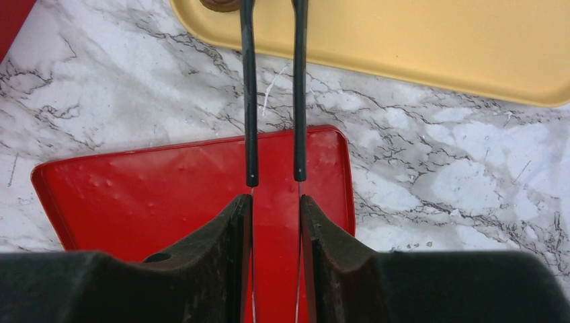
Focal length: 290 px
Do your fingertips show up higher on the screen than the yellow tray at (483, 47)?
No.
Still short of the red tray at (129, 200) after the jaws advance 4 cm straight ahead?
Yes.
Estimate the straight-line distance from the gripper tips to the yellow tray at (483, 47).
189 mm.
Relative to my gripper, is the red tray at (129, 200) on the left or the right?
Left.
